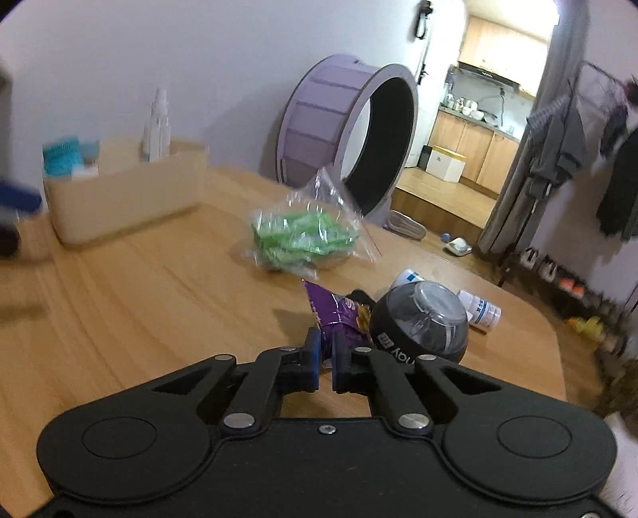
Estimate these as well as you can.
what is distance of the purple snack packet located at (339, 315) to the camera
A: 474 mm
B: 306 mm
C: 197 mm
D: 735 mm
C

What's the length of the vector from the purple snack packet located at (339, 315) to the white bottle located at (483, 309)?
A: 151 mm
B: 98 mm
A

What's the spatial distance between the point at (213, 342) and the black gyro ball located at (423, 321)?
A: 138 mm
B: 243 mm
A

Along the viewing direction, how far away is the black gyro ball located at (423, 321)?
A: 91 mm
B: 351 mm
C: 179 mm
C

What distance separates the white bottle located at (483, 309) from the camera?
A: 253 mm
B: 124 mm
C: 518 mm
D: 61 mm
A

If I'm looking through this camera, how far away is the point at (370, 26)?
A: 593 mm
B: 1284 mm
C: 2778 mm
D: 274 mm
B

